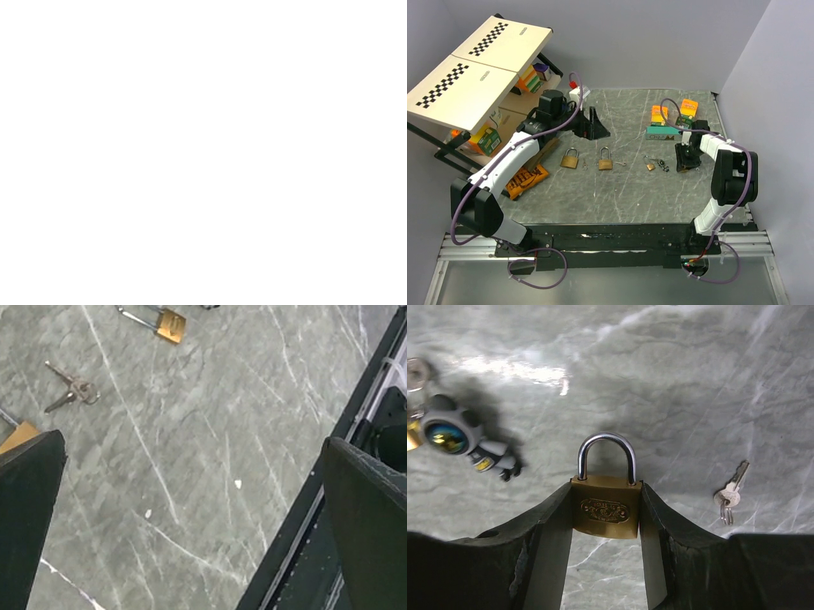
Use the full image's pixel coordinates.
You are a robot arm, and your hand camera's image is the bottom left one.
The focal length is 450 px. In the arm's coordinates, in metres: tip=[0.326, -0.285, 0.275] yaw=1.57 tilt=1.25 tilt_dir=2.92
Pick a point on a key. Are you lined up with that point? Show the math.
Key: pixel (73, 388)
Where the gripper would land if it went straight down: (25, 494)
Gap right in the picture ~ 0.027 m
Gap up in the picture ~ 0.091 m
Picture right, in the arm's axes = (cos(yaw), sin(yaw)) = (cos(1.57), sin(1.57)) = (0.001, 1.000)
Picture up, in the arm's axes = (-sin(yaw), cos(yaw)) = (-1.000, 0.001)
Move = gap right * picture right + gap up * picture up = 0.027 * (0.001, 1.000) + 0.091 * (-1.000, 0.001) = (-0.091, 0.027) m
Target = tip + move = (0.326, -0.285) + (-0.091, 0.027) = (0.235, -0.258) m
Length of the move = sqrt((-0.091)**2 + 0.027**2) = 0.095 m
Lined up (within 0.02 m)? 0.095 >= 0.02, so no
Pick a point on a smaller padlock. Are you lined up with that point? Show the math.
Smaller padlock: pixel (162, 320)
Where the gripper would land if it went straight down: (25, 494)
Gap right in the picture ~ 0.105 m
Gap up in the picture ~ 0.174 m
Picture right, in the arm's axes = (cos(yaw), sin(yaw)) = (cos(1.57), sin(1.57)) = (0.001, 1.000)
Picture up, in the arm's axes = (-sin(yaw), cos(yaw)) = (-1.000, 0.001)
Move = gap right * picture right + gap up * picture up = 0.105 * (0.001, 1.000) + 0.174 * (-1.000, 0.001) = (-0.174, 0.105) m
Target = tip + move = (0.326, -0.285) + (-0.174, 0.105) = (0.152, -0.180) m
Length of the move = sqrt((-0.174)**2 + 0.105**2) = 0.203 m
Lined up (within 0.02 m)? 0.203 >= 0.02, so no
